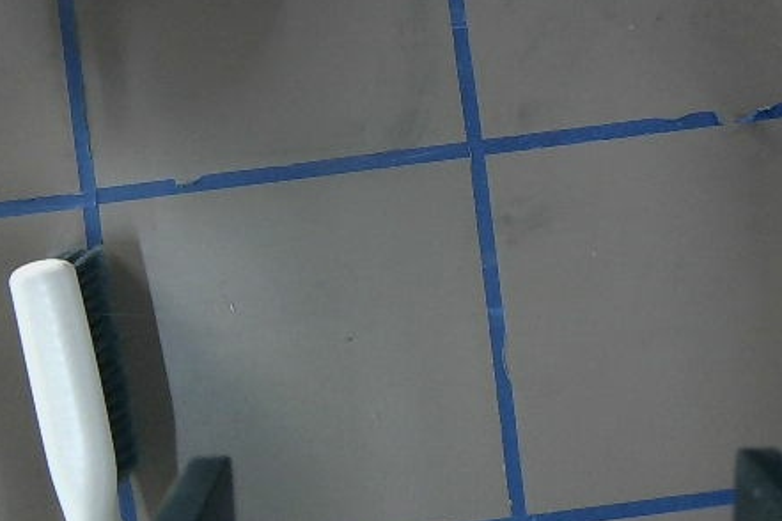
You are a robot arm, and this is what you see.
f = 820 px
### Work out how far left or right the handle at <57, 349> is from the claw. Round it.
left 9 inches

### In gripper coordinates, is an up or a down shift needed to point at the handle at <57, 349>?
down

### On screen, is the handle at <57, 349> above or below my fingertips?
above

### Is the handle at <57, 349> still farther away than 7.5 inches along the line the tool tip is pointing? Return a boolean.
true

